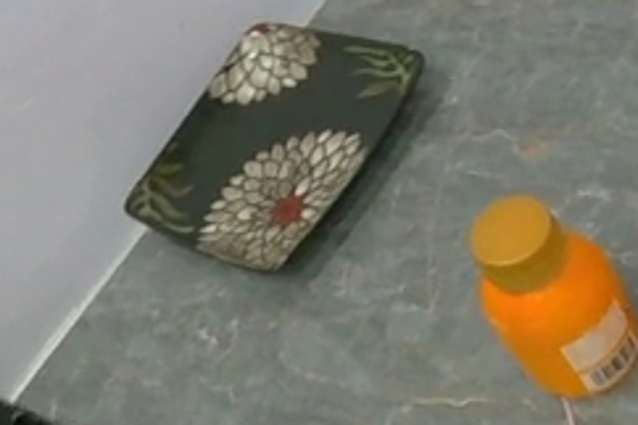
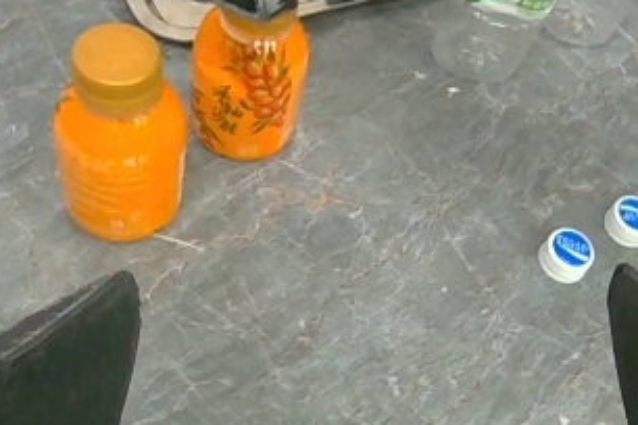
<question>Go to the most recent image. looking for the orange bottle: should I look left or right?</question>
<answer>Left</answer>
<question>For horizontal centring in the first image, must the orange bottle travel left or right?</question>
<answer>Left</answer>
